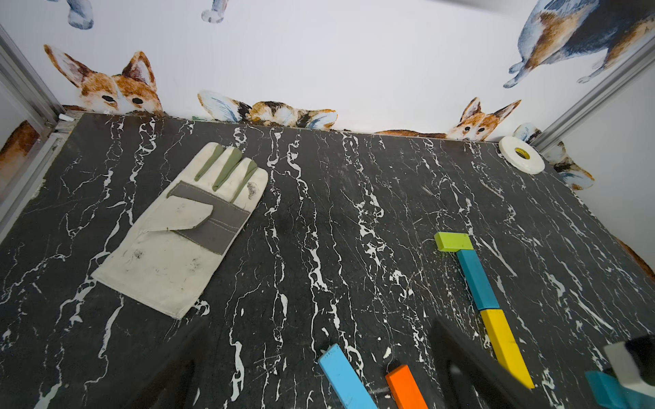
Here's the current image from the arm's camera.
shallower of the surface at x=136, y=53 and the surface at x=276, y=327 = surface at x=276, y=327
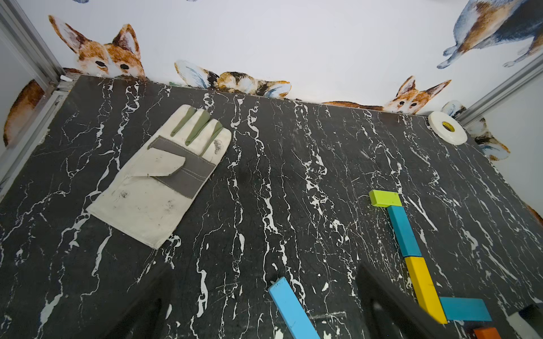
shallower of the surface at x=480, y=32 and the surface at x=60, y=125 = surface at x=60, y=125
